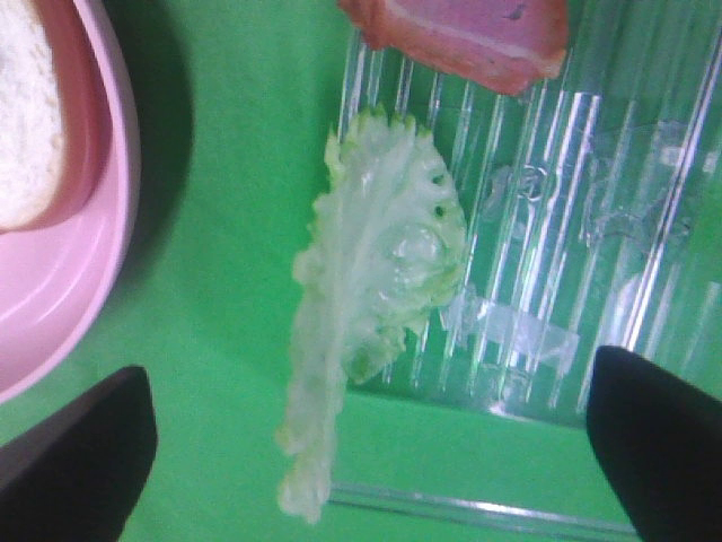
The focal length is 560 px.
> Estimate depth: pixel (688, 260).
20.7 cm.
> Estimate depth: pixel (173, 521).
25.2 cm.
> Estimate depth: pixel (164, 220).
20.9 cm.
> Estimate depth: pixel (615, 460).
11.0 cm.
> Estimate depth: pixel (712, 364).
22.1 cm.
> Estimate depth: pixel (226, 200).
20.6 cm.
